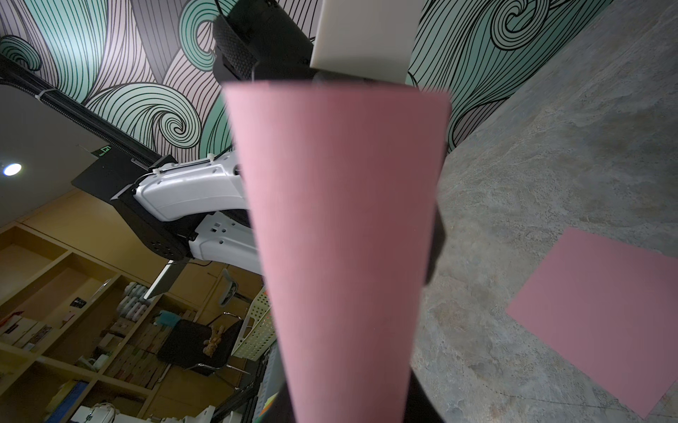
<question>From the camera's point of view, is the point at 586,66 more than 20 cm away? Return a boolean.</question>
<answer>true</answer>
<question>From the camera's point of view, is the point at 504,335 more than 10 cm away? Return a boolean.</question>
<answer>true</answer>
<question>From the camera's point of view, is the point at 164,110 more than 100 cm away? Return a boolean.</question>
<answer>false</answer>
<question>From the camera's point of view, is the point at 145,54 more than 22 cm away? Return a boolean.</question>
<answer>true</answer>
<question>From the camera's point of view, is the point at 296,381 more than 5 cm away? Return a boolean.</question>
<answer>true</answer>
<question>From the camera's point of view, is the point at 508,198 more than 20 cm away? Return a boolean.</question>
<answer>true</answer>
